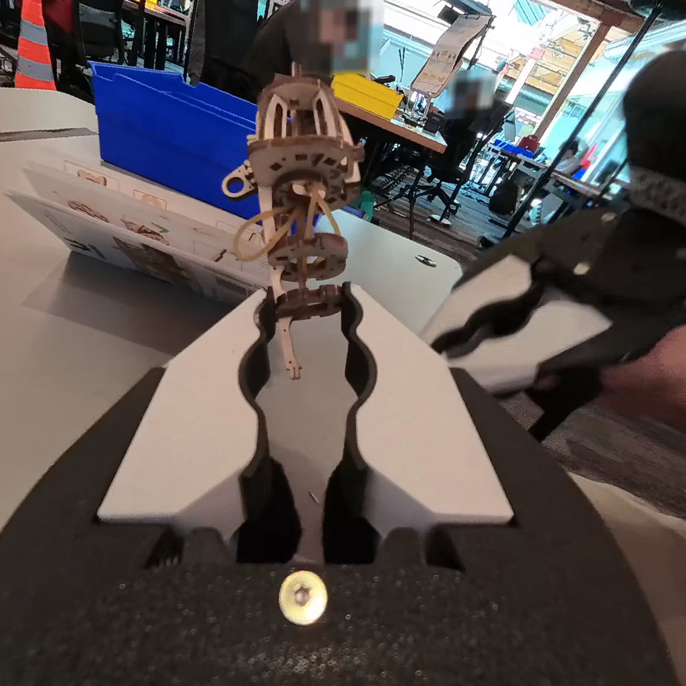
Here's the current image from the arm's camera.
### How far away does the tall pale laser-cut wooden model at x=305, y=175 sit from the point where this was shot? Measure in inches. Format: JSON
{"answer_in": 4.8}

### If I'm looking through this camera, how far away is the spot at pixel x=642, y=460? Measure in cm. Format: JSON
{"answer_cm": 172.5}

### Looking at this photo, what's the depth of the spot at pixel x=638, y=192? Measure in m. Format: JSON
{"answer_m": 0.205}

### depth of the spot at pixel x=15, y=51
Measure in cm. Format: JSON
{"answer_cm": 307.1}

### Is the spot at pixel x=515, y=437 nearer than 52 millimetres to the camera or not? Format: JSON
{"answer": false}

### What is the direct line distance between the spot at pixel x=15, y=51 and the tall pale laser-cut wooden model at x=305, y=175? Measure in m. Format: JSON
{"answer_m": 4.855}

